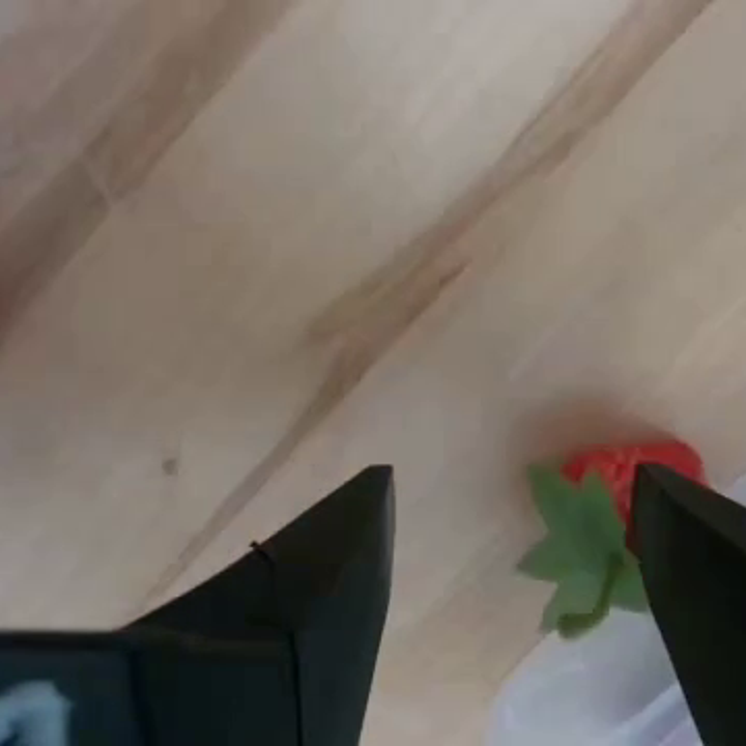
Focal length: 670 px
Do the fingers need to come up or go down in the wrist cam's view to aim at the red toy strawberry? Down from the camera's view.
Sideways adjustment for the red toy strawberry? That's 1.8 centimetres right.
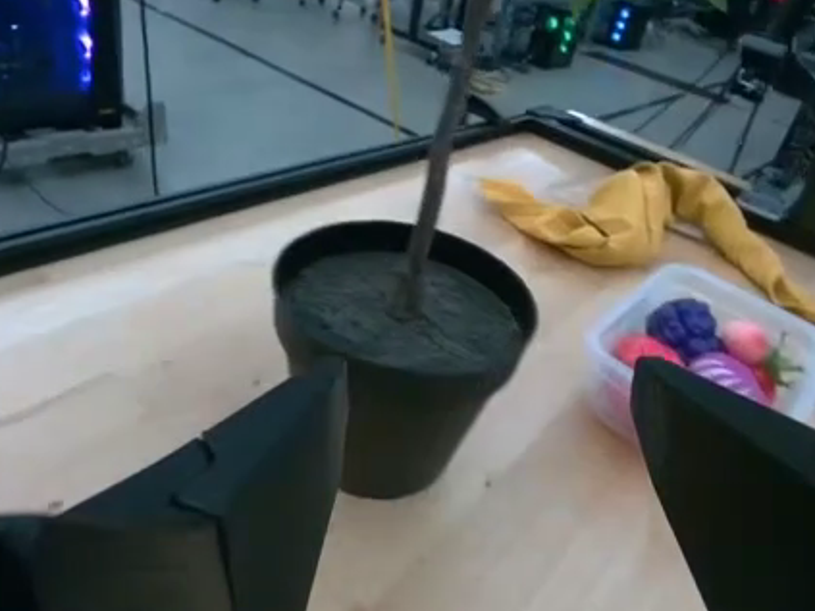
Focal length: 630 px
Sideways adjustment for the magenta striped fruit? That's 16.6 centimetres right.
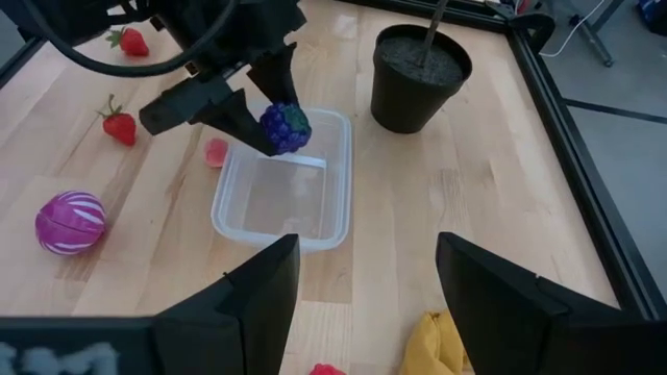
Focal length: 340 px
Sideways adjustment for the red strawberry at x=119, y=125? That's 24.1 centimetres left.
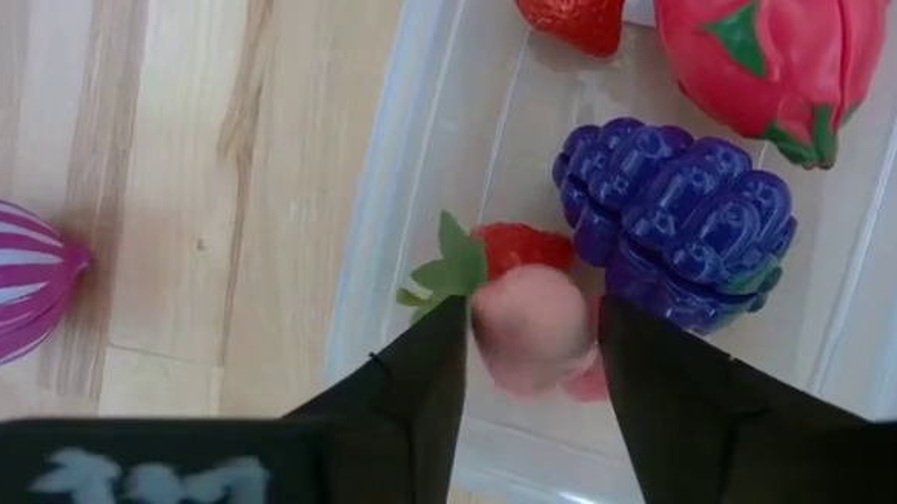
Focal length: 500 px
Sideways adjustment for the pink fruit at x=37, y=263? That's 15.0 centimetres left.
